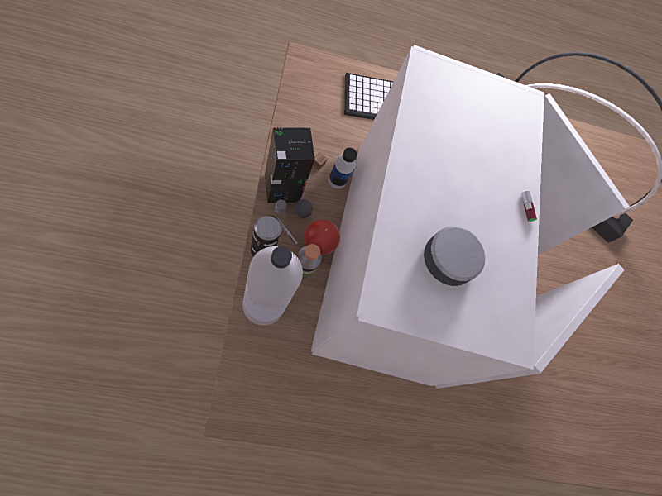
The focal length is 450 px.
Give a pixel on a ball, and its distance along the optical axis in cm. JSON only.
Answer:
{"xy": [303, 208], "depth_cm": 100.3}

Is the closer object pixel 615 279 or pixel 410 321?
pixel 410 321

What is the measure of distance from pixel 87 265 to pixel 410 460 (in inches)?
47.57

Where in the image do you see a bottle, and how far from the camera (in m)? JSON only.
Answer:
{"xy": [309, 259], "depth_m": 0.903}

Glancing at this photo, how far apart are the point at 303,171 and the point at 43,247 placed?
3.567 ft

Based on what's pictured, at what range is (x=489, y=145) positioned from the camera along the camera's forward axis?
0.782 meters

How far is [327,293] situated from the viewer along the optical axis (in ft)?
3.105

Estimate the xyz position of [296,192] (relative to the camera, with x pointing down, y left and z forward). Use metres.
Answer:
(-0.124, 0.076, 1.000)

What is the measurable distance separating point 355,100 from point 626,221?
782mm

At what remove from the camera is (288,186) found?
0.969 meters

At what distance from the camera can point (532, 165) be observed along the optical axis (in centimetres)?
78.8

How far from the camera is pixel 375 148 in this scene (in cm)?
88.9

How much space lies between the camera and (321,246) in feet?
3.148

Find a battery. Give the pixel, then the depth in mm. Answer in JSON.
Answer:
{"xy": [529, 206], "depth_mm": 738}

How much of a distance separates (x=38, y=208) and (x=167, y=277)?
496 mm

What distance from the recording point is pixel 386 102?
0.918 metres

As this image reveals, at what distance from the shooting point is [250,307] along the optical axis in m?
0.846

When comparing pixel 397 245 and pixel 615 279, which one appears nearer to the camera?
pixel 397 245

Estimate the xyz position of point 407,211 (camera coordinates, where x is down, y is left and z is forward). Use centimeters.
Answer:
(-5.7, -11.8, 69.8)

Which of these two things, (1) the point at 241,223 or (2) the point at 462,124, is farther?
(1) the point at 241,223
